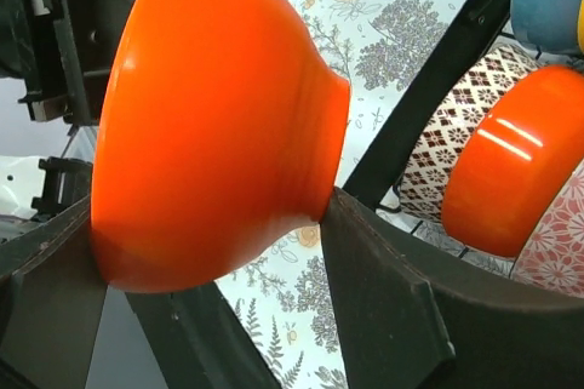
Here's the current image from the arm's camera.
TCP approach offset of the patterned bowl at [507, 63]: 10.4 centimetres
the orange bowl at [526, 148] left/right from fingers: Right: 14.1 centimetres
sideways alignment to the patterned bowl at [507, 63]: Right: 14.7 centimetres
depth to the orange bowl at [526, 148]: 21.7 centimetres
